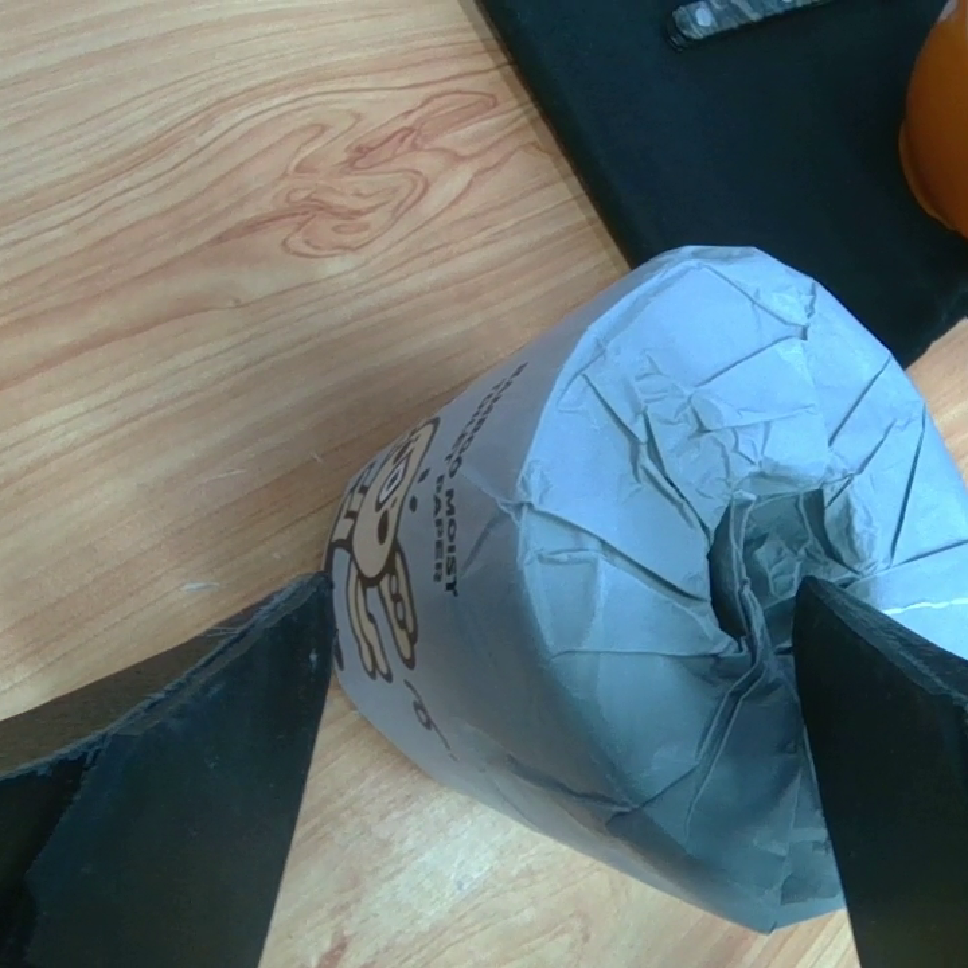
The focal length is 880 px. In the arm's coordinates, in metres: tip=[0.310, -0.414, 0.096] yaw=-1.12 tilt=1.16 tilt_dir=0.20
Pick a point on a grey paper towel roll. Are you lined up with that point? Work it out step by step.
Grey paper towel roll: pixel (689, 459)
Going straight down, the gripper lands at: (561, 603)
Error right in the picture ≈ 0.002 m
Error up in the picture ≈ 0.019 m
Picture right, in the arm's axes = (cos(yaw), sin(yaw)) = (cos(-1.12), sin(-1.12)) = (0.436, -0.900)
Picture up, in the arm's axes = (-sin(yaw), cos(yaw)) = (0.900, 0.436)
Move = error right × picture right + error up × picture up = 0.002 × (0.436, -0.900) + 0.019 × (0.900, 0.436) = (0.018, 0.006) m
Target = tip + move = (0.310, -0.414) + (0.018, 0.006) = (0.328, -0.408) m
Length of the move = √(0.018² + 0.006²) = 0.019 m
Lined up (within 0.02 m)? 0.019 < 0.02, so yes
